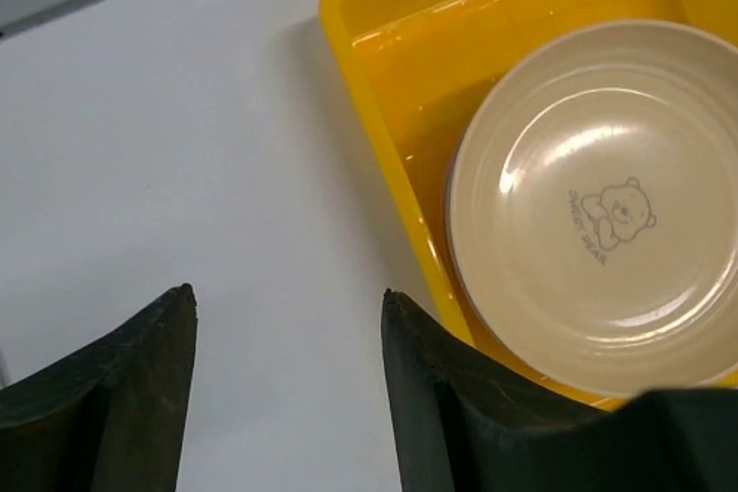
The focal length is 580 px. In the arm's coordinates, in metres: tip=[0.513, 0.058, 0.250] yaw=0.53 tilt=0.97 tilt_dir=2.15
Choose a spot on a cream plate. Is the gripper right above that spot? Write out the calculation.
Cream plate: at (617, 190)
Where the gripper would land: (331, 295)
Error right in the picture: about 0.170 m
Error up in the picture: about 0.060 m
Picture right, in the arm's axes = (cos(yaw), sin(yaw)) = (cos(0.53), sin(0.53)) = (0.863, 0.506)
Picture up, in the arm's axes = (-sin(yaw), cos(yaw)) = (-0.506, 0.863)
Move = error right * picture right + error up * picture up = 0.170 * (0.863, 0.506) + 0.060 * (-0.506, 0.863) = (0.116, 0.138) m
Target = tip + move = (0.513, 0.058) + (0.116, 0.138) = (0.629, 0.196) m
Length of the move = sqrt(0.116^2 + 0.138^2) = 0.180 m
Lined up (within 0.02 m)? 0.180 >= 0.02, so no
